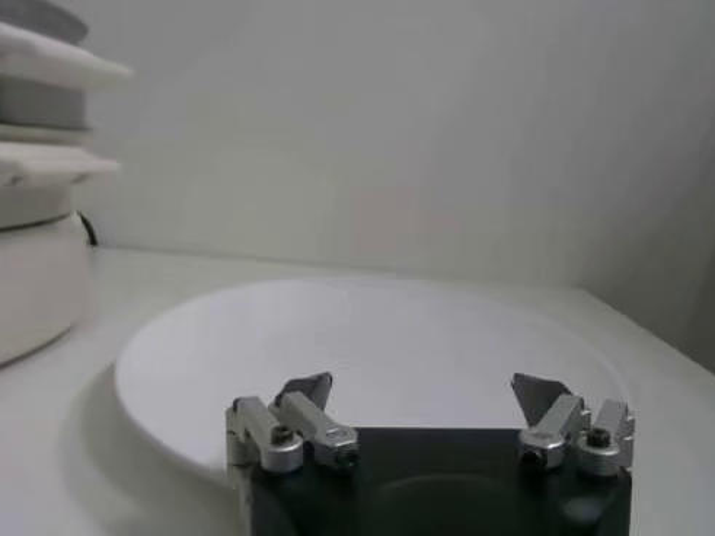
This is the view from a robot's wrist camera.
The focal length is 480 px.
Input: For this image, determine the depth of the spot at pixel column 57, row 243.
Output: 13.6 inches from the camera.
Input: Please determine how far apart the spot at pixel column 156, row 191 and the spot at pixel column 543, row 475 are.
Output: Around 23.3 inches, point to point.
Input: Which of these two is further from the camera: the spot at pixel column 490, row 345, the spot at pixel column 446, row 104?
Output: It's the spot at pixel column 446, row 104.
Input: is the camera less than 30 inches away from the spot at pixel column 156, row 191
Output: yes
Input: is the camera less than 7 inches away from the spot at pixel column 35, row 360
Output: no
